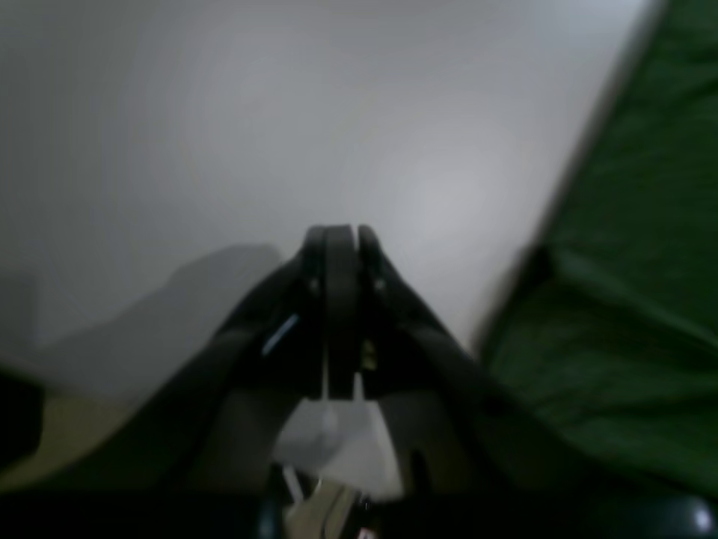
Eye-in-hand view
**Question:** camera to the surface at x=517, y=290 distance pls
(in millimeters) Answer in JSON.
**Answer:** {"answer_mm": 163}

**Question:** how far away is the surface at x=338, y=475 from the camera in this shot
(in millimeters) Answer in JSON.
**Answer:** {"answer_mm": 151}

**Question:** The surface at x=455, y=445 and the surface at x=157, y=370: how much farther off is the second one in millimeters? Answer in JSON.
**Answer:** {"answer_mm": 74}

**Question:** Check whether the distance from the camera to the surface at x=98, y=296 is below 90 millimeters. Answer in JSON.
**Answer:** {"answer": false}

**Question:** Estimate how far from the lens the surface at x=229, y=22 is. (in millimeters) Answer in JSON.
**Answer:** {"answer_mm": 140}

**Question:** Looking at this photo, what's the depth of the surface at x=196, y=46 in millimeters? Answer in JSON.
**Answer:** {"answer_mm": 137}

